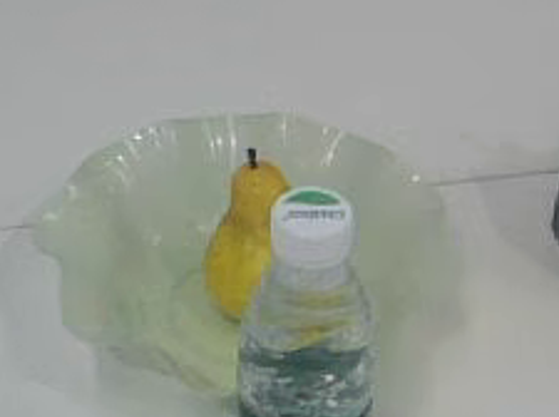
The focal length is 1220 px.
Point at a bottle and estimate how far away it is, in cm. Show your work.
Pixel: (306, 363)
Edges: (239, 363), (371, 363)
Size in the image = 371 - 239 = 132 px
Real size: about 5.5 cm
Distance = focal length * real size / size in the image = 1220 * 5.5 / 132 = 50.8 cm
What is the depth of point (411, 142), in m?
0.805
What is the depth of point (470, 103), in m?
0.844
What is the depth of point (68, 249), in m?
0.637
